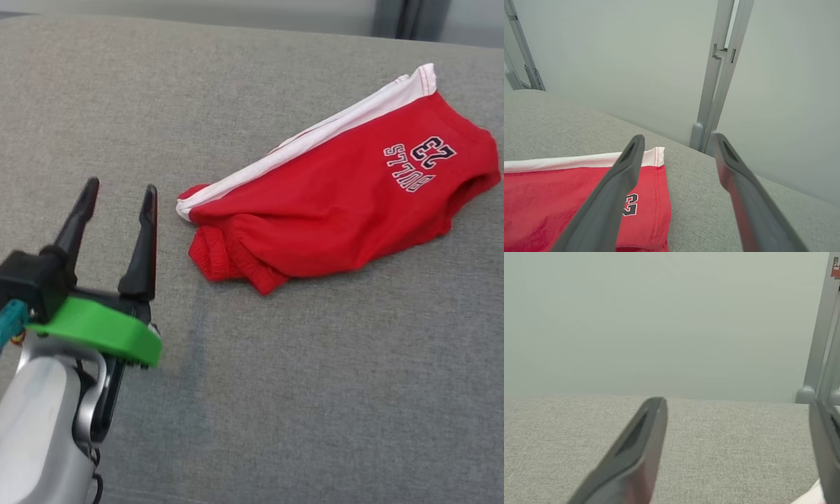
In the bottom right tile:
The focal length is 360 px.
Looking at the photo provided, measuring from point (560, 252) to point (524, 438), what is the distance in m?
0.408

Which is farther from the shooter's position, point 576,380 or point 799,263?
point 576,380

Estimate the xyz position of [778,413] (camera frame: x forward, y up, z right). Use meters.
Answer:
(0.409, -0.041, 0.127)

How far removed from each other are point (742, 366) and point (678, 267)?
22.8 centimetres

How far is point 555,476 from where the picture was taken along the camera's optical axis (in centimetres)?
30.8

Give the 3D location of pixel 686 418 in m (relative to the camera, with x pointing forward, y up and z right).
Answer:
(0.387, -0.043, 0.017)

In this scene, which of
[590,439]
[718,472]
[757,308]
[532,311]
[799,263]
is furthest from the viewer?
[532,311]

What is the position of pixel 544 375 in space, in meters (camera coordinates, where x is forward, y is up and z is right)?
(0.773, 0.004, -0.258)

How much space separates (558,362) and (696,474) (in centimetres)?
52.8

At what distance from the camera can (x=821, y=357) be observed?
27.09 inches

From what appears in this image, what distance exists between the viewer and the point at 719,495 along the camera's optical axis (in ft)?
0.915

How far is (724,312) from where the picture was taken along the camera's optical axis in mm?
670

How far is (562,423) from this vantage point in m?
0.384

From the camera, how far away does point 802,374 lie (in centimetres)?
70.9

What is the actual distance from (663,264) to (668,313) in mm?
88

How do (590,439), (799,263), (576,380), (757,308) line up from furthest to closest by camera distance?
(576,380)
(757,308)
(799,263)
(590,439)

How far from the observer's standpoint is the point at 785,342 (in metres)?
0.683

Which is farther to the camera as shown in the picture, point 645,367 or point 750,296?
point 645,367

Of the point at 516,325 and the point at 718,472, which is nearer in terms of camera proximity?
the point at 718,472

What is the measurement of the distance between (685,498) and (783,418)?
0.170 metres

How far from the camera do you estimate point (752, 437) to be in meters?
0.348

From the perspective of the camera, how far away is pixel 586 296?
27.05 inches

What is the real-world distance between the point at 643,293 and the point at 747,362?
0.241 meters
